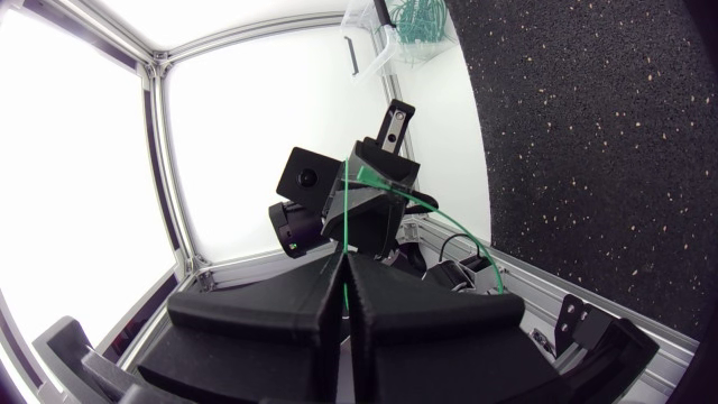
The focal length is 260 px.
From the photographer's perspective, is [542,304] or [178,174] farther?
[178,174]

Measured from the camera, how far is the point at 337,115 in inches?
30.18

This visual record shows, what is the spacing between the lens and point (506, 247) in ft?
1.392

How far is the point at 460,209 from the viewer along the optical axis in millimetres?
594

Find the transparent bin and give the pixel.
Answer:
(414,27)

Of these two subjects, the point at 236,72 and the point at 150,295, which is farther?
the point at 236,72

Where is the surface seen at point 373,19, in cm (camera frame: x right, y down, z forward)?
(7.1, -49.2, 62.0)

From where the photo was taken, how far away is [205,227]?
716mm

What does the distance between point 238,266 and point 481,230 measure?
68.8cm

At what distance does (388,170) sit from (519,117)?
1.012ft

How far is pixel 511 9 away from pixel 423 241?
672mm

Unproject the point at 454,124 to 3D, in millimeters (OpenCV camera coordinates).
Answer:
(243, -149, 535)

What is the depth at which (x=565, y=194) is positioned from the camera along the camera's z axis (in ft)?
0.882

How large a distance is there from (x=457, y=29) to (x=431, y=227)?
521 mm

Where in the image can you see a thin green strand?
(346, 202)

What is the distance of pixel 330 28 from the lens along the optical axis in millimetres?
726

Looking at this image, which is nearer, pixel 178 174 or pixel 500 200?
pixel 500 200

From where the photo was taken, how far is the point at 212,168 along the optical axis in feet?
2.309

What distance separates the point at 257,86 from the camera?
704mm
